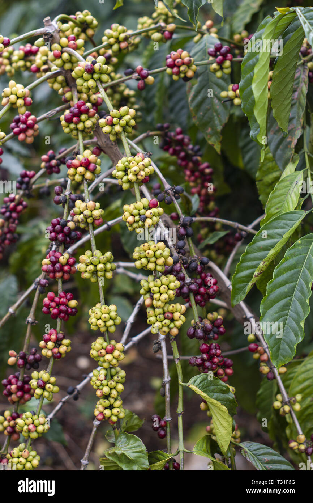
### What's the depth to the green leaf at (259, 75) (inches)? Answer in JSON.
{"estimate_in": 26.1}

